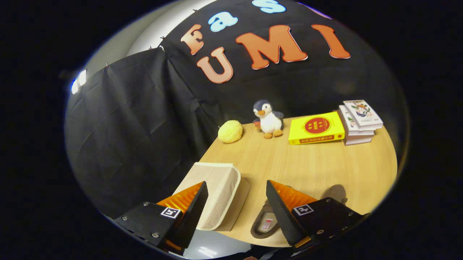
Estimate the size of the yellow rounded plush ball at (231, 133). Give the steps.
Physical size ~ 14.8 cm
Edge pixels: (222, 124), (238, 140)
Apparent size = sqrt((238 - 222)**2 + (140 - 124)**2) = 23 px
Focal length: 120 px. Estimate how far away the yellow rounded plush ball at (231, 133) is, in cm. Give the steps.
Depth = focal length * physical size / apparent size = 120 * 14.8 / 23 = 77.2 cm
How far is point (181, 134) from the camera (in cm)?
102.5
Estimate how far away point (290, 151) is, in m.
0.500
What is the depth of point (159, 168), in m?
0.799
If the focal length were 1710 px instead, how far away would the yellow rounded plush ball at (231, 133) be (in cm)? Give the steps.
Depth = focal length * physical size / apparent size = 1710 * 14.8 / 23 = 1100.3 cm
